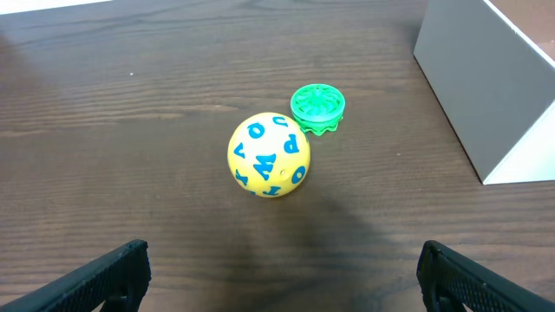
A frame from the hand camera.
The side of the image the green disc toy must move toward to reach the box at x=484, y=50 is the right.
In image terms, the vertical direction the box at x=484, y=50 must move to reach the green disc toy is down.
